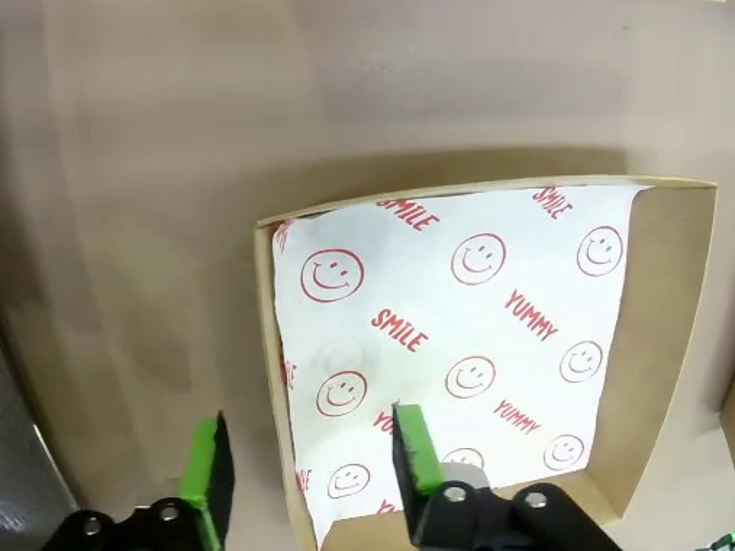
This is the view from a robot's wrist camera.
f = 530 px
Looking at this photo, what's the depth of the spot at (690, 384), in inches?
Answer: It's about 8.3 in away.
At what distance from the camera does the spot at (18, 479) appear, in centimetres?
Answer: 16.8 cm.
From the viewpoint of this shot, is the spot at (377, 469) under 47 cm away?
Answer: yes
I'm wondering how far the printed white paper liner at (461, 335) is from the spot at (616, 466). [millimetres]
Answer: Somewhere around 96 mm.
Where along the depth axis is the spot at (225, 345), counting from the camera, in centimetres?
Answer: It's about 16.2 cm away.
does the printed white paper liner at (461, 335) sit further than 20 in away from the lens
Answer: no
